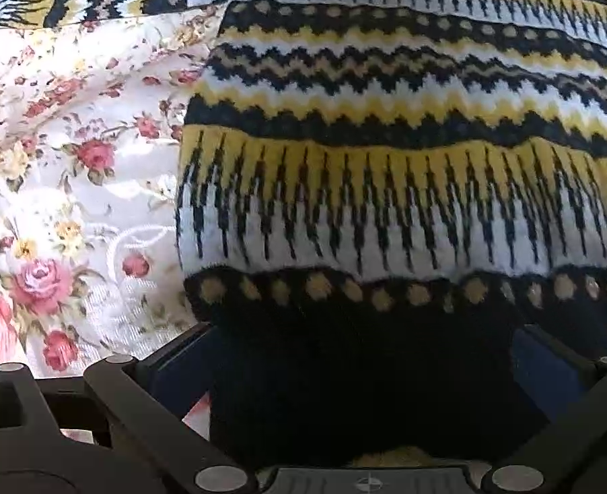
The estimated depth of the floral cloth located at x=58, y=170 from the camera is 216mm.
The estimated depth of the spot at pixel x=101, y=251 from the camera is 200mm.
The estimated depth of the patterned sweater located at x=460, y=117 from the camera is 260mm.
